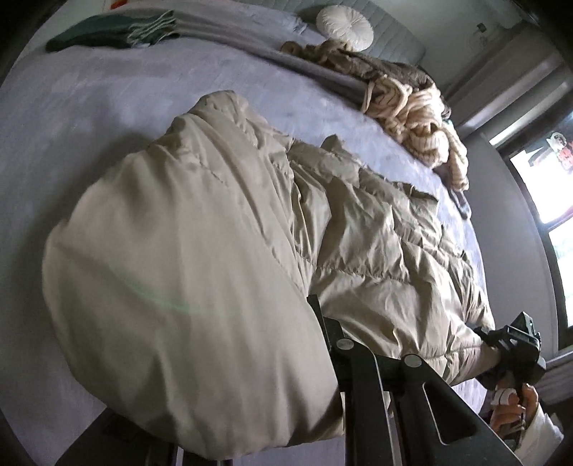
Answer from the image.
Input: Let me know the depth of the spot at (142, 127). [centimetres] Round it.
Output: Maybe 19 cm.
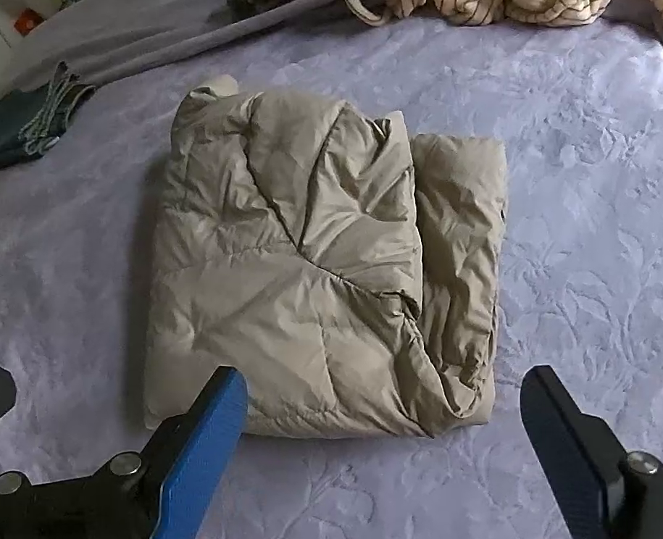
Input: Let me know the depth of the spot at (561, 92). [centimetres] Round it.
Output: Maybe 44 cm.
